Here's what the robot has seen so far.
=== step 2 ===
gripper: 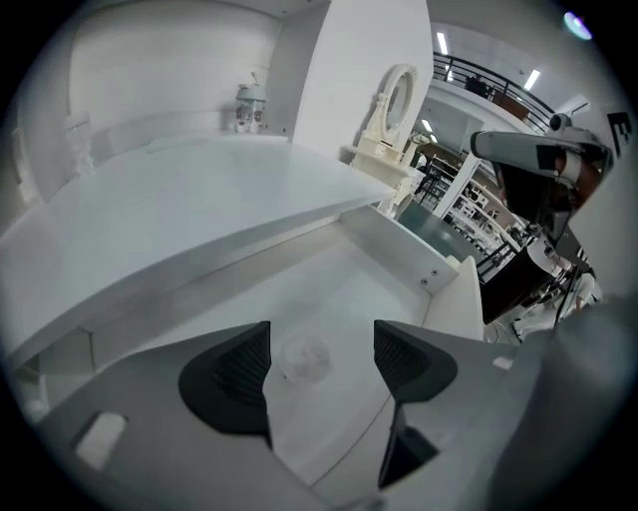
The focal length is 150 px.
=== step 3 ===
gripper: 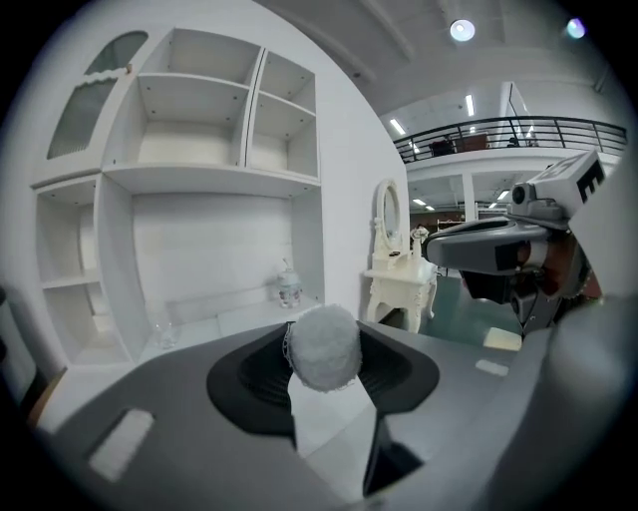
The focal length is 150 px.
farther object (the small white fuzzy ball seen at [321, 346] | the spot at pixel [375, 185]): the spot at pixel [375, 185]
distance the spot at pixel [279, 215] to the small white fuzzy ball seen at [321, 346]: 683 mm
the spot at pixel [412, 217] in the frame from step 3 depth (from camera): 6272 mm
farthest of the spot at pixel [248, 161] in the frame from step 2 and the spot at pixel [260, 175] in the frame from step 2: the spot at pixel [248, 161] in the frame from step 2
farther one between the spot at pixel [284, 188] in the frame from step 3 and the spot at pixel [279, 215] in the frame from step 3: the spot at pixel [279, 215] in the frame from step 3
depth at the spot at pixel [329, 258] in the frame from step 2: 290 mm
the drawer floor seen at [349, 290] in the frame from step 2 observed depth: 248 mm
